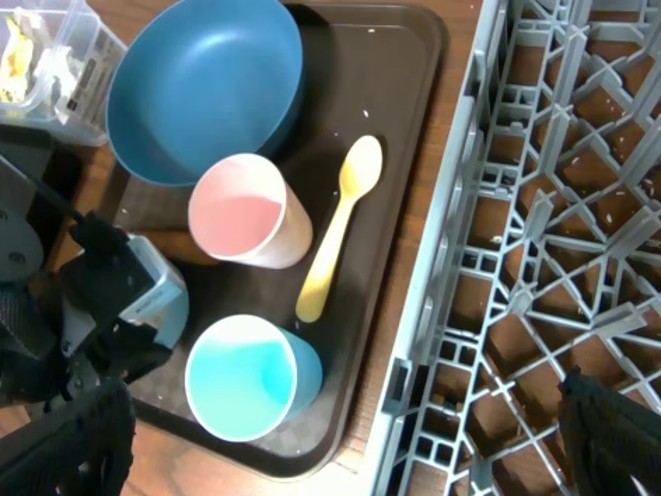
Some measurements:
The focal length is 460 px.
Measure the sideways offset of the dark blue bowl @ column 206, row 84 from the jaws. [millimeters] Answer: 136 millimeters to the left
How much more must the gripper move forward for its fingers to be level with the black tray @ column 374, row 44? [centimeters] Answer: 38.3 centimeters
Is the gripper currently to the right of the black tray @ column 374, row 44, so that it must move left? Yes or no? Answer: no
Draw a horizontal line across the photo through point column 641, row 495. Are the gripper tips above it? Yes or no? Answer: yes
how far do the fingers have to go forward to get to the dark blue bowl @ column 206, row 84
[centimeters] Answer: 41.5 centimeters
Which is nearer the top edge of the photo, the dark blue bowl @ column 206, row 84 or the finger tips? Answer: the dark blue bowl @ column 206, row 84
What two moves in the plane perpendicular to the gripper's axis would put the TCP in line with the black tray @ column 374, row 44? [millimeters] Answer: 31 millimeters to the right, 70 millimeters up
